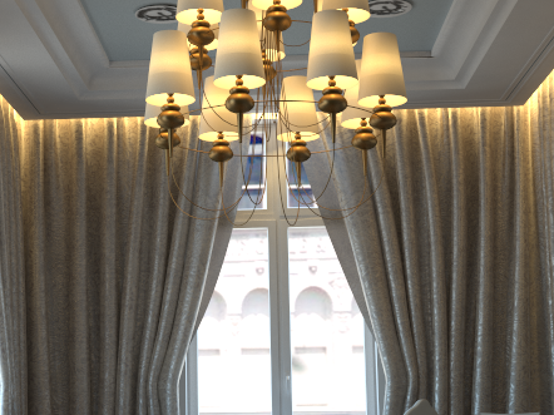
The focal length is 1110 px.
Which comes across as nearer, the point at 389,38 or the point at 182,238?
the point at 389,38

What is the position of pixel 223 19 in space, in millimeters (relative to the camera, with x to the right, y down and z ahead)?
(-264, -922, 5483)

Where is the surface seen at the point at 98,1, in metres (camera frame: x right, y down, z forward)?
(-1.39, -1.60, 8.63)

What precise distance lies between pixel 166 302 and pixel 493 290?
3.13 metres

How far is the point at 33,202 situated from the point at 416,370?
4.07 metres

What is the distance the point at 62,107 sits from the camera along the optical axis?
34.9ft

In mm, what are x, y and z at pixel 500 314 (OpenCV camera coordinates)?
(2168, 1039, 10942)

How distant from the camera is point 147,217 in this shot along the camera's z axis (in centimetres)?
1103

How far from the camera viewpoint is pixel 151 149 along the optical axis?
1119 centimetres

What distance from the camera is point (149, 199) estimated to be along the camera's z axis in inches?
436

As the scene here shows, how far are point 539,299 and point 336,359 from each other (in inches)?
271

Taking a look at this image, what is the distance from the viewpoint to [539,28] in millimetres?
8805

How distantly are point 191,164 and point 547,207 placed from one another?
340 centimetres

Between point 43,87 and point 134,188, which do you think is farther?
point 134,188

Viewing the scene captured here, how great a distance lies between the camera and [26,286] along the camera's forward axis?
10.7 meters

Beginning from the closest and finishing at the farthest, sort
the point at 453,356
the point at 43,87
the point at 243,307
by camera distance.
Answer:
the point at 43,87
the point at 453,356
the point at 243,307

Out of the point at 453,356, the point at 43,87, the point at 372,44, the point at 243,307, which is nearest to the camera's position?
the point at 372,44

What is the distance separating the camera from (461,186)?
1093 cm

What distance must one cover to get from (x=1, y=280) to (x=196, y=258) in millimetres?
2068

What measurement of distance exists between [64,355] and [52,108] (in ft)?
7.97

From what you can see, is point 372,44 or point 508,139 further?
point 508,139

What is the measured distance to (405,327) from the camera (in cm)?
1060

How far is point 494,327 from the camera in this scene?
35.8 feet
